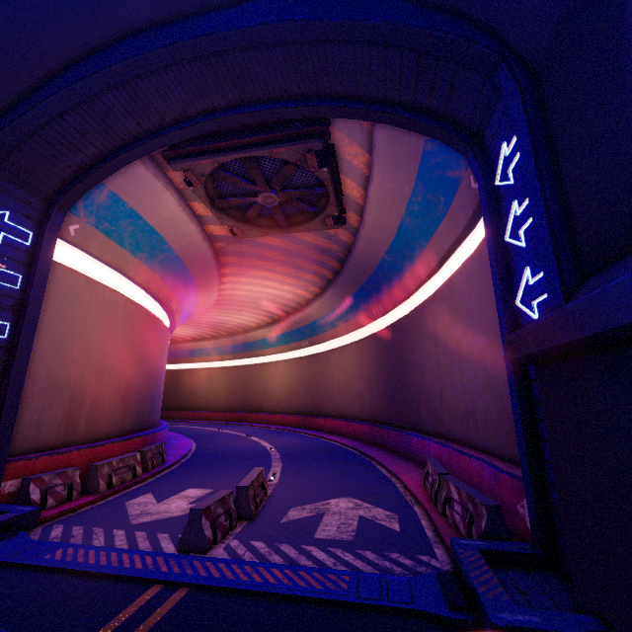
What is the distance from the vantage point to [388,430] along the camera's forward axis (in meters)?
18.6

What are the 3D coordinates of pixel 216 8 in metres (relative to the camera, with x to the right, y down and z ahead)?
(-2.39, -7.40, 7.60)

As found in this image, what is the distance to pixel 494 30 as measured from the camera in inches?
229

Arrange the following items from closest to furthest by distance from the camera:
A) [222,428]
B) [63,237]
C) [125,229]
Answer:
[63,237] < [125,229] < [222,428]

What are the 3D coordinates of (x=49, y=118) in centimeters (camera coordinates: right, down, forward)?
(-707, -524, 840)

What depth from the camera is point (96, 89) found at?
823 cm

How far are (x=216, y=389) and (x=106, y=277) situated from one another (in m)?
34.9

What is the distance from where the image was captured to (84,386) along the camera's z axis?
1214cm

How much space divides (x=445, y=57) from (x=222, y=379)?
44.9 m

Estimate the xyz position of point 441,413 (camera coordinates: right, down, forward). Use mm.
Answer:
(5394, 4167, 13539)

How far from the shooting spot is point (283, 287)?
26.4 m

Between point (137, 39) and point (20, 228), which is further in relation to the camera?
point (20, 228)

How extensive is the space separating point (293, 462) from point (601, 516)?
13752 mm

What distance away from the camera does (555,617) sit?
12.8 feet

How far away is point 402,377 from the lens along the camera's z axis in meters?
18.4

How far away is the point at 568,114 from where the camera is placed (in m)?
4.66

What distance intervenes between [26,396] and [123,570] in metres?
7.31

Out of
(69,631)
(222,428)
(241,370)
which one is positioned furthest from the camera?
(241,370)

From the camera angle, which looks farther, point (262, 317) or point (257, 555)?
point (262, 317)

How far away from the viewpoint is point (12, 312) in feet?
29.6

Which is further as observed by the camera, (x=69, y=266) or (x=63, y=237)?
(x=69, y=266)

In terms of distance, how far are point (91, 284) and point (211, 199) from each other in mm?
5879

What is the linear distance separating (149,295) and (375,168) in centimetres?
1359
